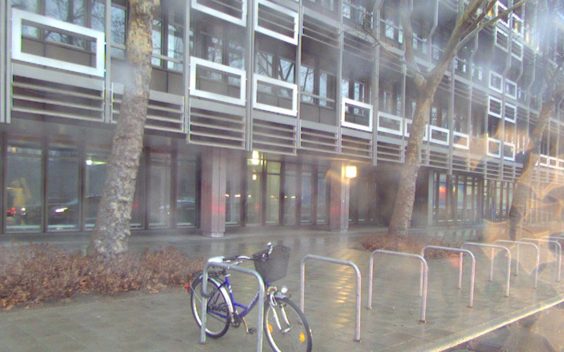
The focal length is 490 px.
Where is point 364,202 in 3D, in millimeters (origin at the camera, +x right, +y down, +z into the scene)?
(5085, 1641, 30520)

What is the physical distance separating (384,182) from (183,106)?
58.2 feet

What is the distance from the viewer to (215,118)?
16.4 m

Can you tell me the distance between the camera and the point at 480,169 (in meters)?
29.9

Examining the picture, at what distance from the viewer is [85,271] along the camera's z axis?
7.60 meters

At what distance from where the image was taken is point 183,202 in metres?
23.1

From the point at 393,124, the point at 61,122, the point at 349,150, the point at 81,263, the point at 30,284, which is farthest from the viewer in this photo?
the point at 393,124

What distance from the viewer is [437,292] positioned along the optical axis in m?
8.47

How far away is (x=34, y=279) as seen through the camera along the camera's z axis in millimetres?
6459

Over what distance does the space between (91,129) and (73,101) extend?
1966mm

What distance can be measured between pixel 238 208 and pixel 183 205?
308 cm

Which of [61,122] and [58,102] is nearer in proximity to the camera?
[58,102]

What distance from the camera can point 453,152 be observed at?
26.9 metres

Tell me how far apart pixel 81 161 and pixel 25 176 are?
56.4ft

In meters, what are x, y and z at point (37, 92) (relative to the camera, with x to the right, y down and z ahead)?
(-6.23, -2.04, 12.17)

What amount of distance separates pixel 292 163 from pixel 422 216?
8268 millimetres

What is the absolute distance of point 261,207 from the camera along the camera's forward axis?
22412 mm

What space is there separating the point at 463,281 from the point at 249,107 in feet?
29.7

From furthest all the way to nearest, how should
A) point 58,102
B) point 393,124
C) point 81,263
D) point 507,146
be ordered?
point 507,146, point 393,124, point 58,102, point 81,263

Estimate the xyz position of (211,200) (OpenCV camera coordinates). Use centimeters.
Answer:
(-248, 82, 1683)

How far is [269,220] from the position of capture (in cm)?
2302

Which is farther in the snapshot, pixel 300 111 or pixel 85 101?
pixel 300 111
